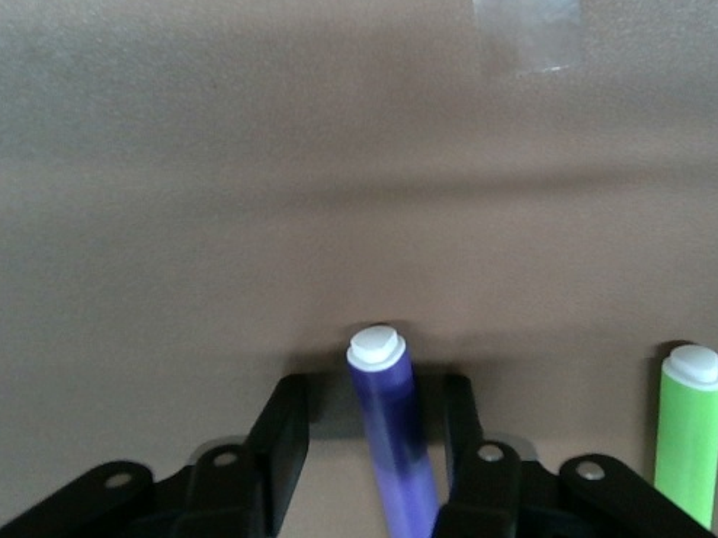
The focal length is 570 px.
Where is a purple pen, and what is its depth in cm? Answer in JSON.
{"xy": [393, 436], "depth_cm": 14.8}
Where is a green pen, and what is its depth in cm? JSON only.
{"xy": [692, 428], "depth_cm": 14.8}
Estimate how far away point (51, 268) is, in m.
0.145
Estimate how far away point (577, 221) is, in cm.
14.2
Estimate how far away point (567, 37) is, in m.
0.129
